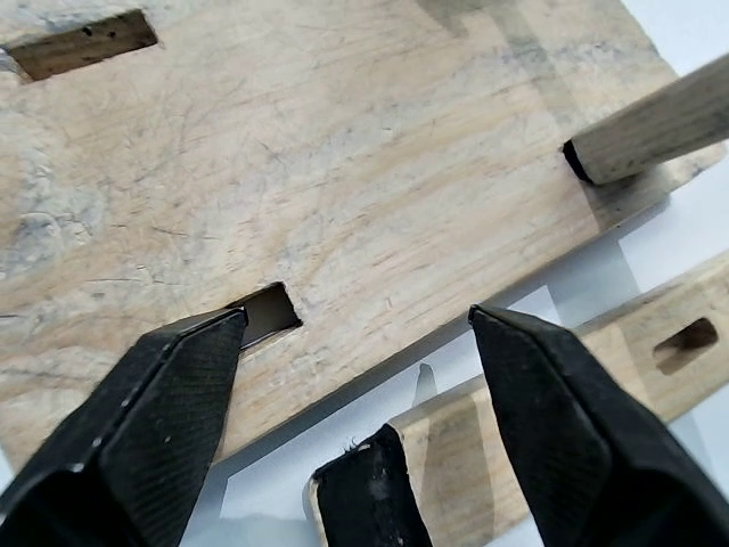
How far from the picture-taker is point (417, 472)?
0.100 metres

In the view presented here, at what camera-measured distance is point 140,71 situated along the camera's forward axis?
0.330ft

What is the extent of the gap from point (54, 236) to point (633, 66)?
21.0 centimetres

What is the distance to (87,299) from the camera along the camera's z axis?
0.294ft

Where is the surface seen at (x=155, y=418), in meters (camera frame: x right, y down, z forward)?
(-0.036, 0.022, 0.060)

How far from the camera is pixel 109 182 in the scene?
0.314ft

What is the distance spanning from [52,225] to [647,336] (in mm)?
185

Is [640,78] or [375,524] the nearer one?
[375,524]

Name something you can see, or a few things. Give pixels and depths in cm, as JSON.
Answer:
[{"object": "board", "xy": [343, 171], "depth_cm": 10.8}]

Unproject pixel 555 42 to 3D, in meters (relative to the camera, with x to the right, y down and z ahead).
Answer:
(0.075, -0.097, 0.133)

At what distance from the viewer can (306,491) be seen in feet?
0.341

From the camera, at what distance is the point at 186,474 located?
0.228 feet

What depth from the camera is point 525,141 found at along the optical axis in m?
0.123

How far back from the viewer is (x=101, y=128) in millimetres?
97

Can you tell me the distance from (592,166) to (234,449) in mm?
147

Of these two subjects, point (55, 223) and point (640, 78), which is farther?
point (640, 78)

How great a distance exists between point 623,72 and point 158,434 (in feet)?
0.636
